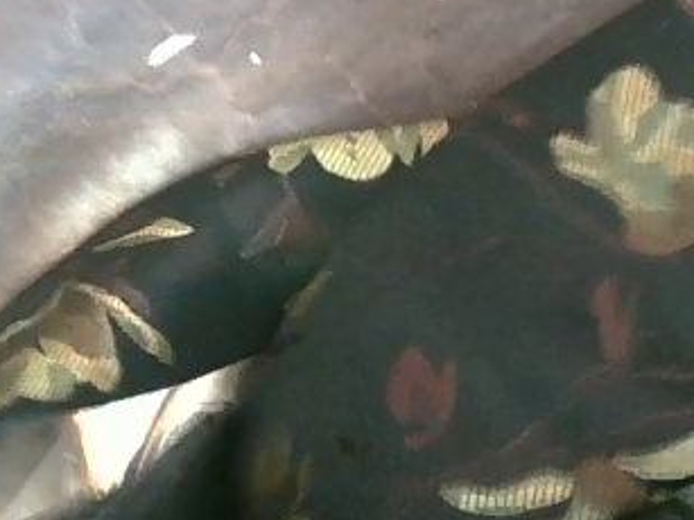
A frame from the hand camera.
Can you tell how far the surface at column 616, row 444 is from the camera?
4.2 inches
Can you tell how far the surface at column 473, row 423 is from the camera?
4.5 inches
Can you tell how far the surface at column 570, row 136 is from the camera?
4.8 inches
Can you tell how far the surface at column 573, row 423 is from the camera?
4.3 inches
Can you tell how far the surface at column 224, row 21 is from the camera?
5.5 inches
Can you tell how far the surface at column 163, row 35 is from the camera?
5.6 inches
